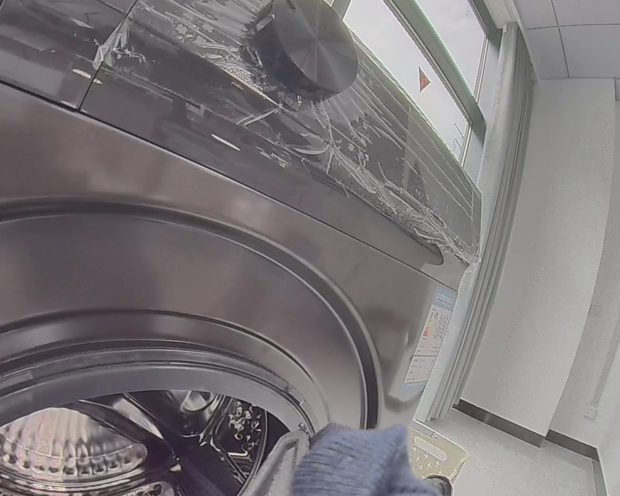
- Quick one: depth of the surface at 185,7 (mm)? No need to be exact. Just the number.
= 111
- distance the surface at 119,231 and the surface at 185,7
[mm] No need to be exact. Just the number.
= 99
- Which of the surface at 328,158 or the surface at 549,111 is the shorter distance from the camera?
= surface at 328,158
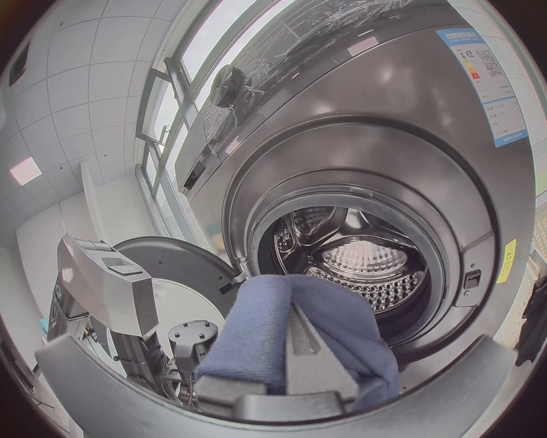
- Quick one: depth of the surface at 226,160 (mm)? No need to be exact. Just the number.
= 215
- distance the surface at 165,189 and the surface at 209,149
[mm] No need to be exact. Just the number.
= 2689
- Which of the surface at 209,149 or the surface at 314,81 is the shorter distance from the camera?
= surface at 314,81
